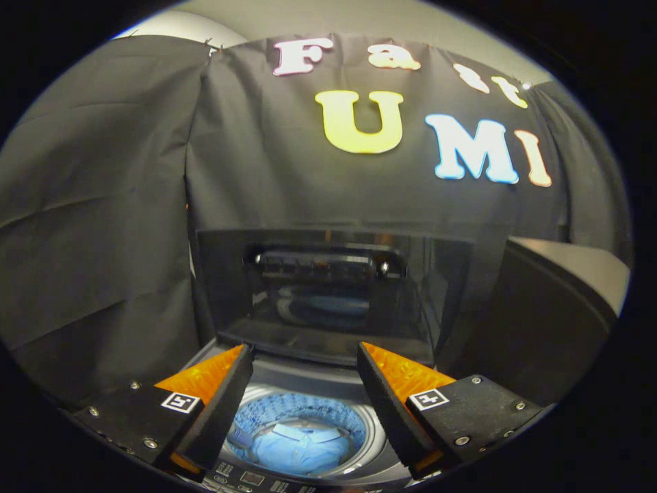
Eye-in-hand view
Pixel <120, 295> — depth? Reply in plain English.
Maybe 421 mm.
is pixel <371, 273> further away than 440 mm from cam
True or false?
False.
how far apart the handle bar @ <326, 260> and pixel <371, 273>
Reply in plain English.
Looks like 52 mm.
